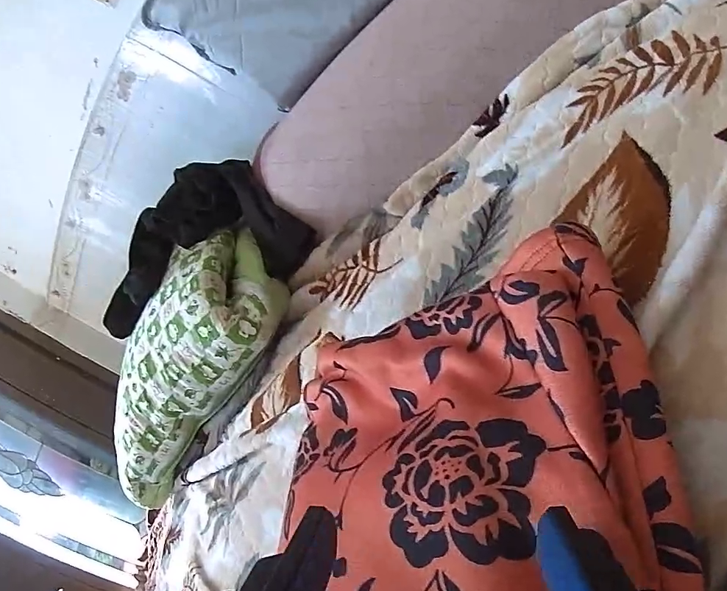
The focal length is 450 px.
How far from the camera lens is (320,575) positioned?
90 millimetres

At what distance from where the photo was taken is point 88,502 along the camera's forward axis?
996 mm

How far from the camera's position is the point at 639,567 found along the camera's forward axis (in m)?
0.100

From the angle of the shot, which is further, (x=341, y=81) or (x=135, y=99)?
(x=135, y=99)

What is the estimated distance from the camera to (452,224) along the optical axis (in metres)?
0.402

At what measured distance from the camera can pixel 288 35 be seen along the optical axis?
22.97 inches

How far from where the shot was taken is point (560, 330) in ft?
0.603

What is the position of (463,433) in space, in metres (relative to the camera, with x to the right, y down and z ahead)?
(0.042, 0.059, 0.183)

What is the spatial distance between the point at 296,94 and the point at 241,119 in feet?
0.739

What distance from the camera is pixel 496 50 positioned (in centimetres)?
43.2

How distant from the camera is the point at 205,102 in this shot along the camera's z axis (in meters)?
0.801

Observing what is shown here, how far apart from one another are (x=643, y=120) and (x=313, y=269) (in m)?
0.448

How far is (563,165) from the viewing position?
1.055 feet

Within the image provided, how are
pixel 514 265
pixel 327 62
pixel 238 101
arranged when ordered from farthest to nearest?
1. pixel 238 101
2. pixel 327 62
3. pixel 514 265

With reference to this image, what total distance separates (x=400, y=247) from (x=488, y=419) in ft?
1.039

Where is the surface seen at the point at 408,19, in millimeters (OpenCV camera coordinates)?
(38, -341, 476)

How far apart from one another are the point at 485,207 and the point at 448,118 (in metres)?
0.178

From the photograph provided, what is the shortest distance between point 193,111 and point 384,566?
35.03 inches

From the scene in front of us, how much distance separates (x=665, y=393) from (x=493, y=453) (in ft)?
0.275

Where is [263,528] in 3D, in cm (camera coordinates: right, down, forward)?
(-10.7, 22.3, 39.9)

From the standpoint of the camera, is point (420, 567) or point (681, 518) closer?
point (681, 518)

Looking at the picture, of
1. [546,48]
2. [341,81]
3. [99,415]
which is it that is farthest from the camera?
[99,415]

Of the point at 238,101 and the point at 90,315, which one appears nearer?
the point at 238,101
